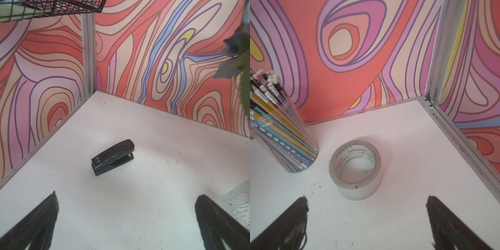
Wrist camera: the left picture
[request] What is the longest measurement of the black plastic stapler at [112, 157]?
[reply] 10 centimeters
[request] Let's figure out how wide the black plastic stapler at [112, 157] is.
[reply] 5 centimeters
